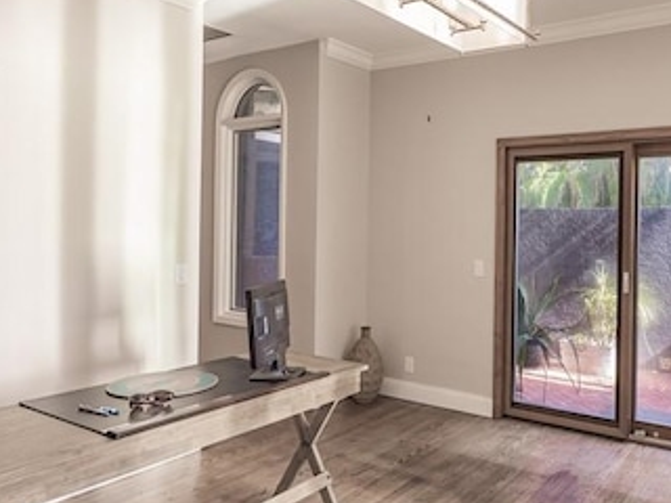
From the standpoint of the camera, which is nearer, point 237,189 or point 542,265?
point 542,265

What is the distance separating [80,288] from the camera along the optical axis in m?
3.29

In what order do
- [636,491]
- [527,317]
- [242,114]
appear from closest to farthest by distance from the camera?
[636,491] → [527,317] → [242,114]

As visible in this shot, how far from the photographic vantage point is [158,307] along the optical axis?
362 centimetres

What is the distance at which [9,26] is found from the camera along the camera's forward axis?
297 centimetres

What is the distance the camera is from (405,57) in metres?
4.57

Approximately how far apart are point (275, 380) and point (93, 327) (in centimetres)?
129

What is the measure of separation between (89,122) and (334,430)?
236cm

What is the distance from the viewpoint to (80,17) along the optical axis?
3214mm

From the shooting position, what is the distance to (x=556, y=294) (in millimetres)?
3994

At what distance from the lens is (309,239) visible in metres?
4.52

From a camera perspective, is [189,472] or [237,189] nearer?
[189,472]

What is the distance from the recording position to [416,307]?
4603mm

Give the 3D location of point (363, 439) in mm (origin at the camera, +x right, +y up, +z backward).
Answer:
(208, -1193, -3877)

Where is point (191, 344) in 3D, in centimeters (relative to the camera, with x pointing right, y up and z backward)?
(-82, -55, -379)

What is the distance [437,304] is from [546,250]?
93 cm

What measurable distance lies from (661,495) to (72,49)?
147 inches

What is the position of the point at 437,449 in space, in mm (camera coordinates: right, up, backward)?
(643, -1209, -3645)

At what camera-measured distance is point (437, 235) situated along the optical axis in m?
4.46

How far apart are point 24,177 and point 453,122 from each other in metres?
2.73

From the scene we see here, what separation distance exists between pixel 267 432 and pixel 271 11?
2.73 m

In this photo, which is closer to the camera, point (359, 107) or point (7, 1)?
point (7, 1)

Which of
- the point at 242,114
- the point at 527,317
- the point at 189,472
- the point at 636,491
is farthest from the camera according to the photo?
the point at 242,114
